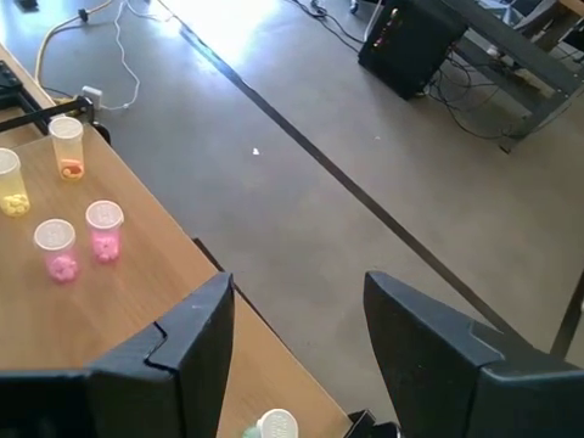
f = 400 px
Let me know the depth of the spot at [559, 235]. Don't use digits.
two hundred thirty-seven centimetres
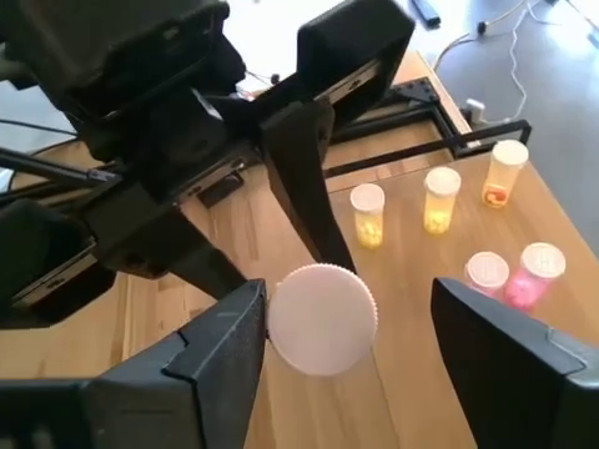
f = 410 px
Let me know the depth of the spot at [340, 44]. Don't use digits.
fifteen centimetres
